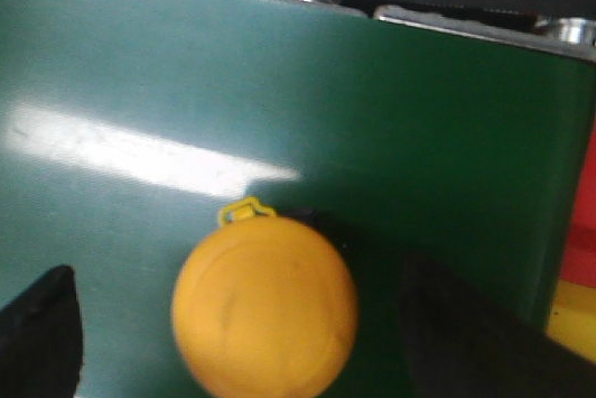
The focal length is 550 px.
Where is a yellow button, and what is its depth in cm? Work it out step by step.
Pixel: (264, 314)
Endpoints: (180, 269), (348, 358)
Apparent span = sqrt((348 - 180)**2 + (358 - 269)**2) = 190 px
Real span ~ 4.6 cm
Depth = focal length * real span / apparent span = 550 * 4.6 / 190 = 13.3 cm
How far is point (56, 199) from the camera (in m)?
0.199
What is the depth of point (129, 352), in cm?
19.0
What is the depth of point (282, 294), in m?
0.132
